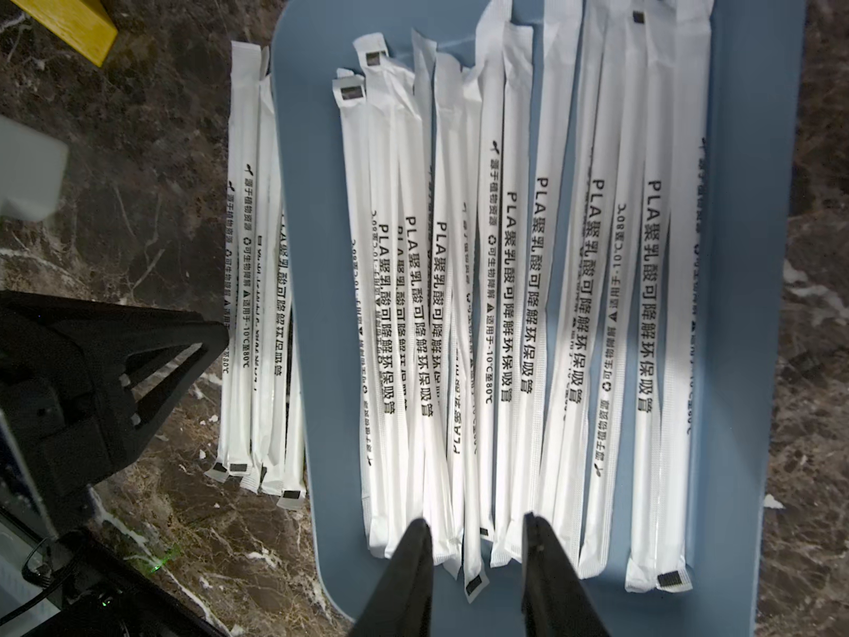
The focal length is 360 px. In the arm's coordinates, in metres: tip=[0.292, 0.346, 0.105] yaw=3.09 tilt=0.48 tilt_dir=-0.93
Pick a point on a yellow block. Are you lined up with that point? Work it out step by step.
Yellow block: at (77, 20)
Going straight down, the gripper lands at: (527, 424)
Error right in the picture: about -0.289 m
Error up in the picture: about 0.214 m
Picture right, in the arm's axes = (cos(yaw), sin(yaw)) = (cos(3.09), sin(3.09)) = (-0.999, 0.052)
Picture up, in the arm's axes = (-sin(yaw), cos(yaw)) = (-0.052, -0.999)
Move = error right * picture right + error up * picture up = -0.289 * (-0.999, 0.052) + 0.214 * (-0.052, -0.999) = (0.278, -0.229) m
New position = tip + move = (0.292, 0.346) + (0.278, -0.229) = (0.570, 0.117) m
Distance to move = sqrt(0.278^2 + (-0.229)^2) = 0.360 m
Lined up (within 0.02 m)? 0.360 >= 0.02, so no
